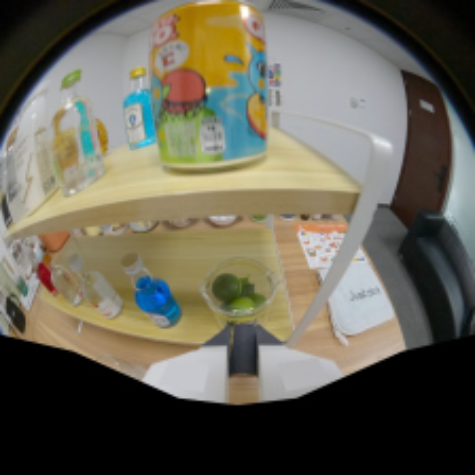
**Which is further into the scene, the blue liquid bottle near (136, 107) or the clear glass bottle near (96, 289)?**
the clear glass bottle

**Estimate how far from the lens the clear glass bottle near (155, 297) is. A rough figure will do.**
~6 inches

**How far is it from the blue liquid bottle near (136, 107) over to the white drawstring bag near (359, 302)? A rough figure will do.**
~20 inches

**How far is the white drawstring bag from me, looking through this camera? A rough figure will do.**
~13 inches

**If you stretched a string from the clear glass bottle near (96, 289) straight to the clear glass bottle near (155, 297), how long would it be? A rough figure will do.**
~3 inches

